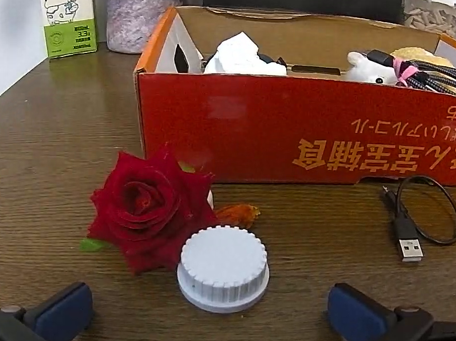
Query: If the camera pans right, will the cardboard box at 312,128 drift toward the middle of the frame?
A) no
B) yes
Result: B) yes
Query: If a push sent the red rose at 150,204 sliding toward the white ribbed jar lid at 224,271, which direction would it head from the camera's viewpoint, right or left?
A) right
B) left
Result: A) right
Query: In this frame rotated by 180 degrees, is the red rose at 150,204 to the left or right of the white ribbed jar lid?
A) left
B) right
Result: B) right
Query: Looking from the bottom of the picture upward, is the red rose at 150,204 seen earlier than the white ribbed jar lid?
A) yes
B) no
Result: B) no
